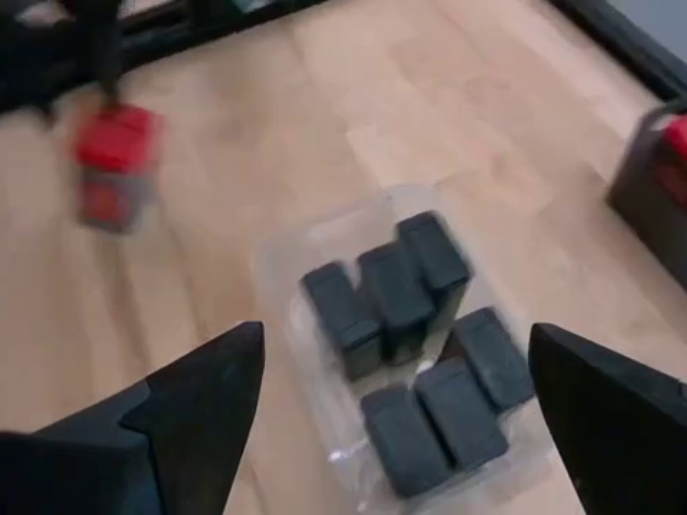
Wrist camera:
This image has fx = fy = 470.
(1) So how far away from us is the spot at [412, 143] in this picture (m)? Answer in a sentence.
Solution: Measured from the camera, the spot at [412, 143] is 0.456 m away.
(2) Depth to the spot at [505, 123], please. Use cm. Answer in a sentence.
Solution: The range from the camera to the spot at [505, 123] is 45.9 cm.
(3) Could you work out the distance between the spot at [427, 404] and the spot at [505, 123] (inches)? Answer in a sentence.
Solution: The actual distance between the spot at [427, 404] and the spot at [505, 123] is close to 12.5 in.
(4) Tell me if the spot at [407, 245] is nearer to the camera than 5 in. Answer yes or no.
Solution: no
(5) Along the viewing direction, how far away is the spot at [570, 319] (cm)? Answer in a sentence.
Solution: From the lens, the spot at [570, 319] is about 35.7 cm away.
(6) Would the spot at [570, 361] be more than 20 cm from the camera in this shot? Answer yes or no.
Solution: no
